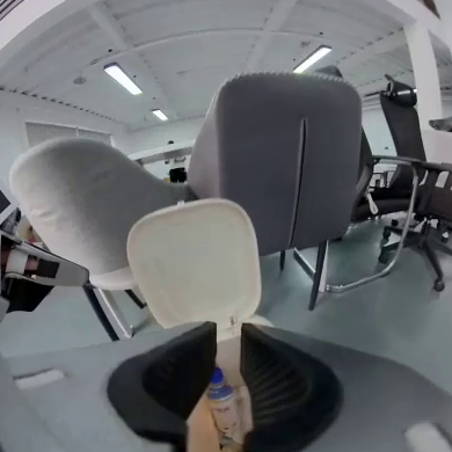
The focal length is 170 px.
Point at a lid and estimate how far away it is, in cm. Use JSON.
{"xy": [194, 255], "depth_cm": 25.3}
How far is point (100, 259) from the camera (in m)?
0.308
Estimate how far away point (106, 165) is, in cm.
23.1
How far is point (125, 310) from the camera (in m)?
0.906
